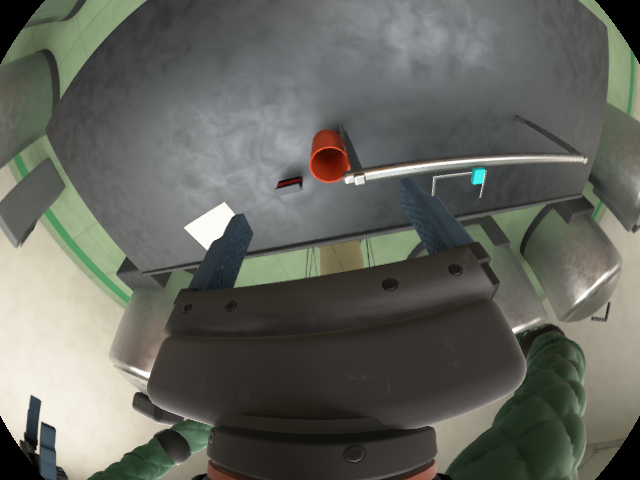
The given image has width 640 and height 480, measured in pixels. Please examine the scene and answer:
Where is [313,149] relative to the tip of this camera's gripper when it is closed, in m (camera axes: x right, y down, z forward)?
(-0.012, -0.134, 0.209)

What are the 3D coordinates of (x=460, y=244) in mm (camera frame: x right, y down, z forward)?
(58, 2, 78)

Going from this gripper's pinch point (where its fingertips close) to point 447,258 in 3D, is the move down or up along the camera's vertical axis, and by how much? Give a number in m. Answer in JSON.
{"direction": "down", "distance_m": 0.029}

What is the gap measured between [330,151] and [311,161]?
10.3 centimetres

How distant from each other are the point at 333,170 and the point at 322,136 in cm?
6.9

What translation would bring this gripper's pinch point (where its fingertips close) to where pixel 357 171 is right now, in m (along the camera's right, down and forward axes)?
(0.043, -0.057, 0.094)

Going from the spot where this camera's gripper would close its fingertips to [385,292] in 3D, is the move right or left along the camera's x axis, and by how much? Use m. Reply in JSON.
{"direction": "right", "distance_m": 0.017}

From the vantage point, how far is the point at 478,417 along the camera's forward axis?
10.721 ft

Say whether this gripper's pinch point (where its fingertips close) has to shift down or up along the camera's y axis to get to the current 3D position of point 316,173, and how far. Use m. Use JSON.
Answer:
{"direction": "up", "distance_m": 0.095}

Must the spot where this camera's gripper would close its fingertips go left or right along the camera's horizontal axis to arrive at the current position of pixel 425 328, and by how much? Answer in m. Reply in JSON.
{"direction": "right", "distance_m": 0.024}

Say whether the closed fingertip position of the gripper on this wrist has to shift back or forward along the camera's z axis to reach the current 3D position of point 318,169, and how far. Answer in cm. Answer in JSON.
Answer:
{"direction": "forward", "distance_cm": 24.5}

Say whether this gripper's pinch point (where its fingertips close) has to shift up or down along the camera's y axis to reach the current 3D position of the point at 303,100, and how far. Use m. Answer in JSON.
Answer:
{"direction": "up", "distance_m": 0.253}

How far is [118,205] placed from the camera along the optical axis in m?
0.517

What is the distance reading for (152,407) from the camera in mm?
1216

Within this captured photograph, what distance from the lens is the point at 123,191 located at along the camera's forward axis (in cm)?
48.4

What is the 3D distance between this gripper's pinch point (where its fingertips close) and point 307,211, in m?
0.424

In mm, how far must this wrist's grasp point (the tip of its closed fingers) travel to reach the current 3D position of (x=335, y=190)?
390

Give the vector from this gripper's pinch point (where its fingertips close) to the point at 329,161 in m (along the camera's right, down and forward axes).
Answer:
(0.019, -0.139, 0.283)

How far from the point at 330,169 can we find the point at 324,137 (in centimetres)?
6.4

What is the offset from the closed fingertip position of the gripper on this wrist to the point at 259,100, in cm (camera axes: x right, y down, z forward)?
(-12.2, -25.7, 21.8)
